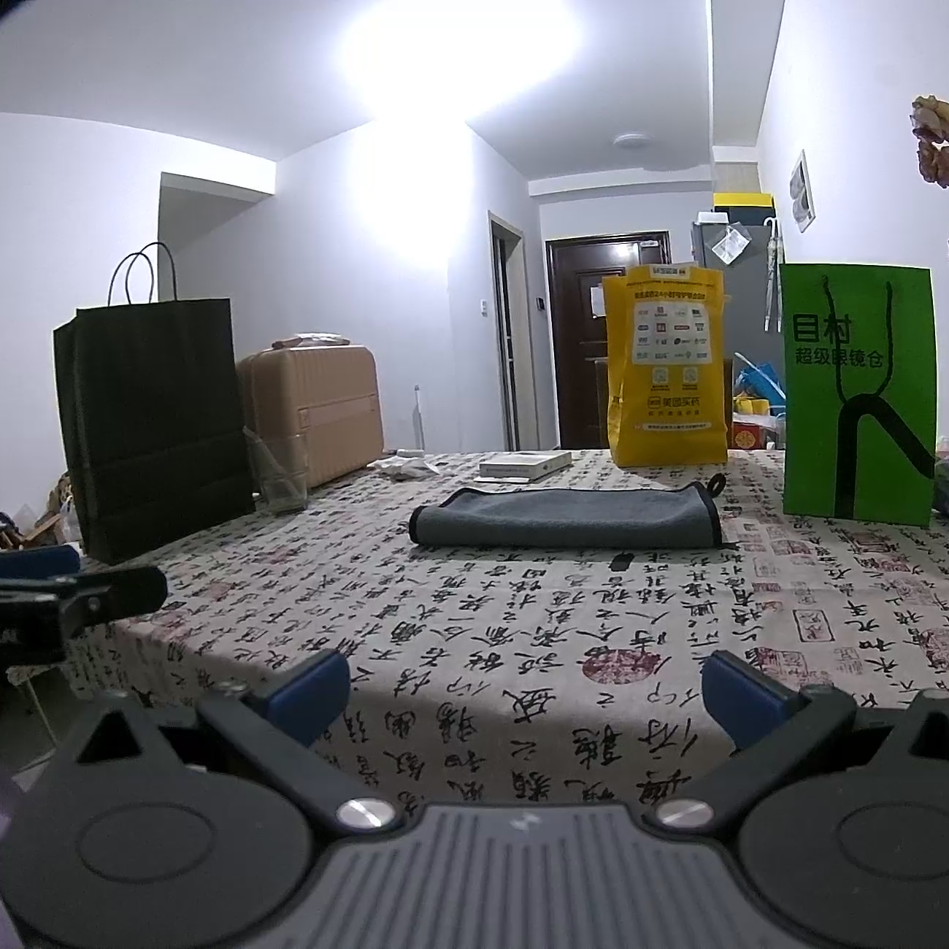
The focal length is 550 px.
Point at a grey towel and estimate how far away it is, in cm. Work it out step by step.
Location: (645, 518)
Opposite edges: (409, 527), (716, 511)
Apparent size = sqrt((716 - 409)**2 + (527 - 511)**2) = 307 px
True size ~ 28.6 cm
Distance = focal length * true size / apparent size = 550 * 28.6 / 307 = 51.2 cm
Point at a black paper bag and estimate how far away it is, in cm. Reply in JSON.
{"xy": [147, 383], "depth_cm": 54.8}
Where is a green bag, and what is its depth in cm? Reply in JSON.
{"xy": [861, 328], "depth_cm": 44.4}
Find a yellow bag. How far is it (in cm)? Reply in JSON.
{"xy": [666, 357], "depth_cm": 74.1}
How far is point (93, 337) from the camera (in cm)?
46.7
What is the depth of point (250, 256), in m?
3.244
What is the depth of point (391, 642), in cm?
34.0
